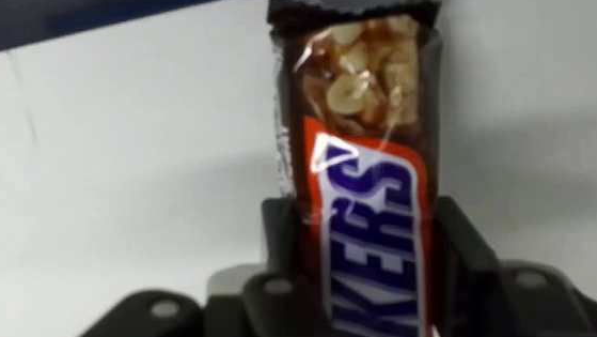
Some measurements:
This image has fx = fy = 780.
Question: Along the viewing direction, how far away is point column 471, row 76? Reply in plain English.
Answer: In this image, the depth of point column 471, row 76 is roughly 181 millimeters.

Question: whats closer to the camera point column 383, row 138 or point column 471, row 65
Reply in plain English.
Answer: Checking point column 383, row 138 against point column 471, row 65, the one with less depth is point column 383, row 138.

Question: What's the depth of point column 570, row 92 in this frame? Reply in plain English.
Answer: Point column 570, row 92 appears at a camera distance of 187 millimeters.

